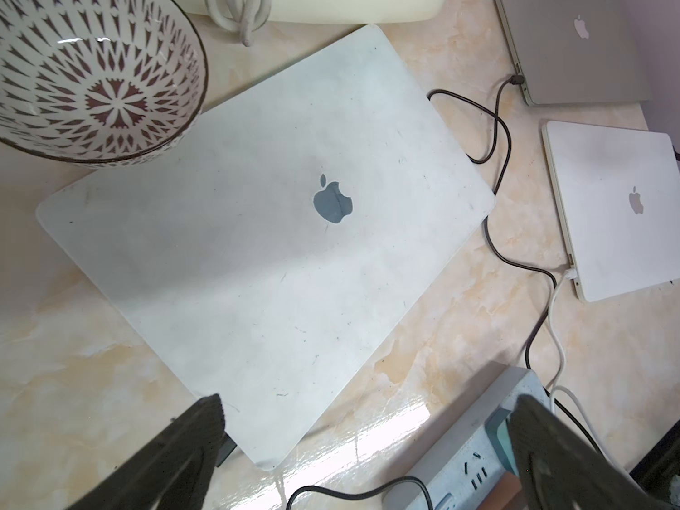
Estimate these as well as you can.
**Question:** The grey power strip located at column 455, row 457 within 0.4 meters of the fingers' ends? (yes/no)
**Answer:** yes

**Question:** left or right of the gripper, the patterned bowl located at column 65, row 75?
**Answer:** left

**Question:** Per the end effector's camera, does it need to go up or down to point at the patterned bowl located at column 65, row 75?
**Answer:** up

**Question:** how far ahead of the gripper tips is the patterned bowl located at column 65, row 75 along its axis
**Answer:** approx. 0.144 meters

